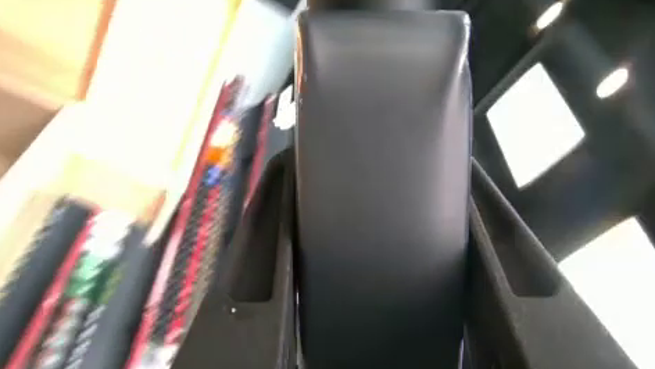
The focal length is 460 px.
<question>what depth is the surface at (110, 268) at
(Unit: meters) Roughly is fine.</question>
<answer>Looks like 2.53 m.</answer>
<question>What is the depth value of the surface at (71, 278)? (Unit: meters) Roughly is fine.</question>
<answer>Somewhere near 2.37 m.</answer>
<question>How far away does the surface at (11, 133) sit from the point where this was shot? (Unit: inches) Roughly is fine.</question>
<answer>26 in or so.</answer>
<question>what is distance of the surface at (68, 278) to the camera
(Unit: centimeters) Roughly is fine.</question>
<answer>237 cm.</answer>
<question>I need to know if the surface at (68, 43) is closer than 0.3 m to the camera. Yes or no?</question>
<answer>No</answer>
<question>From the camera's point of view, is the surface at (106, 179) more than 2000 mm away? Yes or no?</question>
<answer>No</answer>
